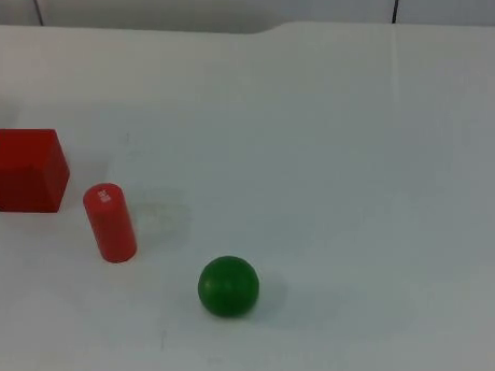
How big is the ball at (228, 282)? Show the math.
Real size ≈ 4.3 cm
Opposite edges: (228, 256), (228, 316)
Apparent size = 316 − 256 = 60 px
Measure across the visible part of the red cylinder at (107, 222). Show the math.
Real size ≈ 2.7 cm
Opposite edges: (93, 228), (128, 216)
Apparent size = √((128 − 93)² + (228 − 216)²) = 37 px
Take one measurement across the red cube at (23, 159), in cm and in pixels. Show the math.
Real size ≈ 6.6 cm
Opposite edges: (23, 129), (23, 211)
Apparent size = 211 − 129 = 82 px
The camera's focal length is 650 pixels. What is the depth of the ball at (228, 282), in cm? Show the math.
Depth = focal length × real size / apparent size = 650 × 4.3 / 60 = 46.6 cm
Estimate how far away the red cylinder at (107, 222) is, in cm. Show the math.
Depth = focal length × real size / apparent size = 650 × 2.7 / 37 = 47.4 cm
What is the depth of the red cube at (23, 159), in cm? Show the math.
Depth = focal length × real size / apparent size = 650 × 6.6 / 82 = 52.3 cm
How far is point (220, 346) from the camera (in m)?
0.460
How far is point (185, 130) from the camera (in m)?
0.618
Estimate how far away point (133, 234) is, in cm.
50.9
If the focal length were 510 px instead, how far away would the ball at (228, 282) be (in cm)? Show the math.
Depth = focal length × real size / apparent size = 510 × 4.3 / 60 = 36.5 cm
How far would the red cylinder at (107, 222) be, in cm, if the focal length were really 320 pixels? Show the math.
Depth = focal length × real size / apparent size = 320 × 2.7 / 37 = 23.4 cm
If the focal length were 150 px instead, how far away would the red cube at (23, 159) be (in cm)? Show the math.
Depth = focal length × real size / apparent size = 150 × 6.6 / 82 = 12.1 cm
